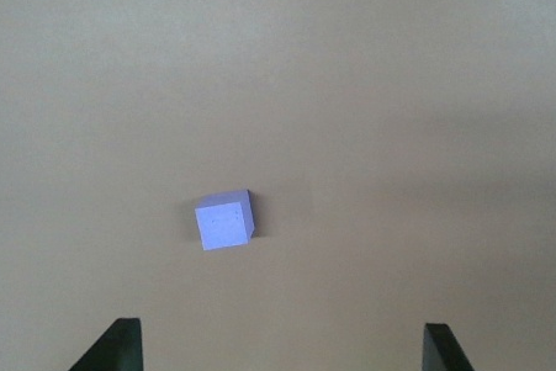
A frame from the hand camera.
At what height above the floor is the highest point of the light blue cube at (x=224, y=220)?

5.5 cm.

